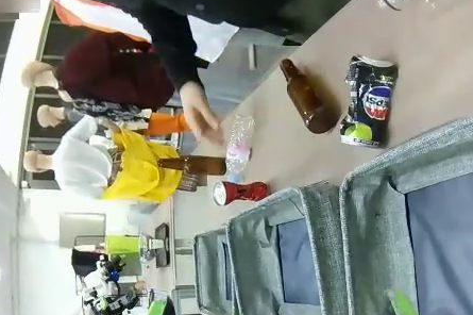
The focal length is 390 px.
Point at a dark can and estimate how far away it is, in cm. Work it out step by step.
Pixel: (371, 79)
Opposite edges: (350, 99), (390, 106)
Size in the image = √((390 − 350)² + (106 − 99)²) = 41 px
Real size ≈ 5.7 cm
Distance from the camera = focal length × real size / size in the image = 390 × 5.7 / 41 = 54.2 cm
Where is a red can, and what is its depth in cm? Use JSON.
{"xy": [227, 192], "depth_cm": 77.4}
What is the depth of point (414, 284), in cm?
45.9
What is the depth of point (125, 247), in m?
5.477
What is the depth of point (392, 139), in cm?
50.9
